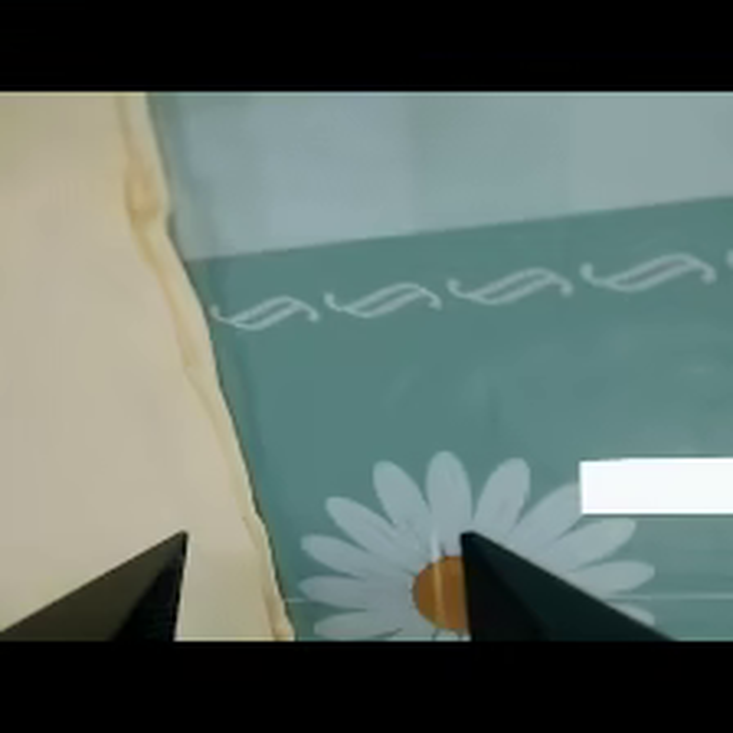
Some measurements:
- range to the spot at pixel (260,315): 23 cm
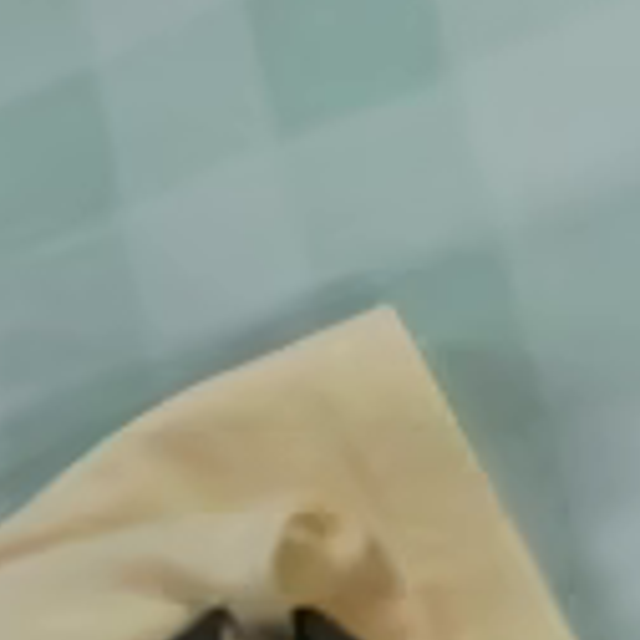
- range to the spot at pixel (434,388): 24 cm
